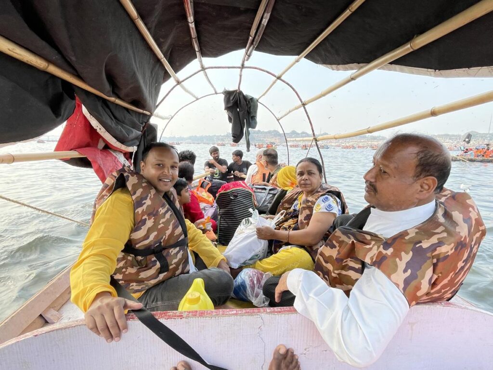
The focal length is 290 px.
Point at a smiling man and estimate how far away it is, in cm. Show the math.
Pixel: (141, 247)
Edges: (116, 341), (169, 145)
Size in the image = √((169 − 116)² + (341 − 145)²) = 203 px
Physical size ≈ 85.4 cm
Depth = focal length × physical size / size in the image = 290 × 85.4 / 203 = 122.0 cm
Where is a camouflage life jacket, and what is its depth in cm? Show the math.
Pixel: (409, 251)
Edges: (315, 269), (484, 236)
Size in the image = √((484 − 315)² + (269 − 236)²) = 172 px
Physical size ≈ 52.4 cm
Depth = focal length × physical size / size in the image = 290 × 52.4 / 172 = 88.3 cm
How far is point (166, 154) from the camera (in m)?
1.390
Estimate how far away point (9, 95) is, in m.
0.810
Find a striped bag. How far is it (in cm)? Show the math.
Pixel: (232, 208)
Edges: (221, 244), (241, 181)
Size in the image = √((241 − 221)² + (244 − 181)²) = 66 px
Physical size ≈ 50.9 cm
Depth = focal length × physical size / size in the image = 290 × 50.9 / 66 = 223.7 cm
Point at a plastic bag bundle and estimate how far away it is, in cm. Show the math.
Pixel: (248, 242)
Edges: (232, 267), (283, 211)
Size in the image = √((283 − 232)² + (267 − 211)²) = 76 px
Physical size ≈ 43.3 cm
Depth = focal length × physical size / size in the image = 290 × 43.3 / 76 = 165.2 cm
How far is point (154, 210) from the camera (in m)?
1.242
